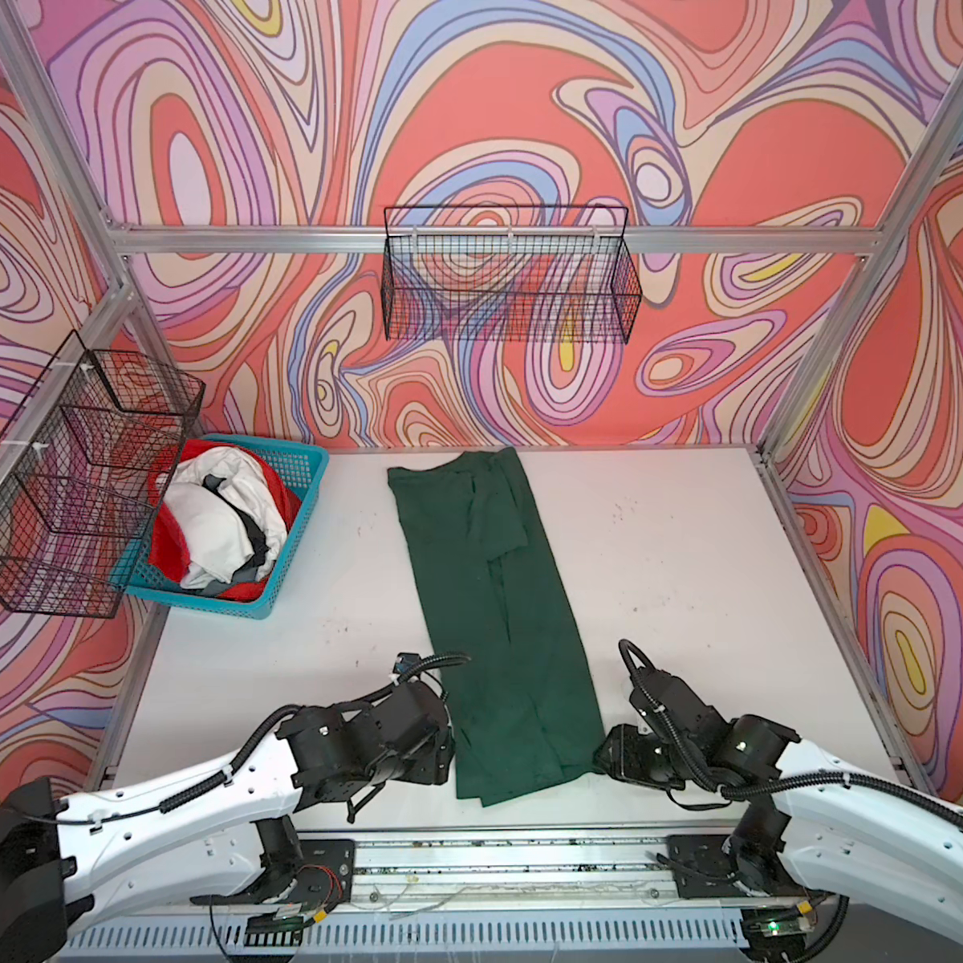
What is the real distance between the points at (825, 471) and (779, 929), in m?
0.76
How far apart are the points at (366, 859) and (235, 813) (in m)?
0.33
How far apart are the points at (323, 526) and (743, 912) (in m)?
0.87
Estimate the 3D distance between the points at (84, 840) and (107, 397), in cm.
67.4
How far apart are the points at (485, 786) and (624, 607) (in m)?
0.38
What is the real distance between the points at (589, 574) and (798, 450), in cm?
54.2
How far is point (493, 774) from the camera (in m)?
0.81
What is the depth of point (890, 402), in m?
0.91
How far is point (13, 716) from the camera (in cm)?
73.2
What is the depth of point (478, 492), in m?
1.13
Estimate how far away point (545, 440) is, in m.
1.29
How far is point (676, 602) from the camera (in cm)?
101.3
